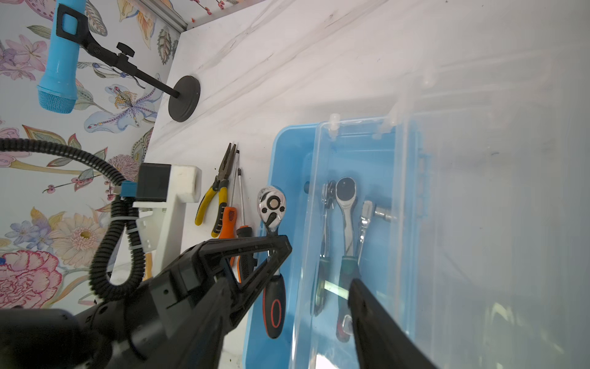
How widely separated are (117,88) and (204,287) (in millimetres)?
651

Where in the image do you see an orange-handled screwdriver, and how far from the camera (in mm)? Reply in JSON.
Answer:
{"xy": [228, 224], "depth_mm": 349}

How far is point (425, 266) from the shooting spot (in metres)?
0.211

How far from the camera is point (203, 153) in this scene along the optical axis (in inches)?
17.73

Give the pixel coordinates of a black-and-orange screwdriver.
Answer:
(244, 234)

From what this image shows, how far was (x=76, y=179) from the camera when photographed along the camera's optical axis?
0.533 meters

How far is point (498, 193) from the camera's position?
0.633 ft

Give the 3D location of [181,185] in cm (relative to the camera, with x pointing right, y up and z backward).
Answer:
(-8.9, -0.9, -17.4)

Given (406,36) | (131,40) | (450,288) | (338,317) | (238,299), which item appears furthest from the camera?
(131,40)

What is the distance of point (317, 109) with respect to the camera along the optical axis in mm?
317

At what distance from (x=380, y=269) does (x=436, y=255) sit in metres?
0.056

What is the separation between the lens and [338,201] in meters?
0.263

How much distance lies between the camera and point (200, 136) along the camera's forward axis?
46.9 cm

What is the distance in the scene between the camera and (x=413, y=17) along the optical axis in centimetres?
26.5

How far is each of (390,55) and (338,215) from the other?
20.9 centimetres

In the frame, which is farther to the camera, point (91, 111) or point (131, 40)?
point (131, 40)

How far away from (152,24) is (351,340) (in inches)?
33.15

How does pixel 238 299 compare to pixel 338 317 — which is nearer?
pixel 238 299

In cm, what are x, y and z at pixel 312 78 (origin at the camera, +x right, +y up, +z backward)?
(4.1, 14.5, -33.3)

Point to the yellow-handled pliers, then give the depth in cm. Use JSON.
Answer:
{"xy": [220, 184], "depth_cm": 38.4}
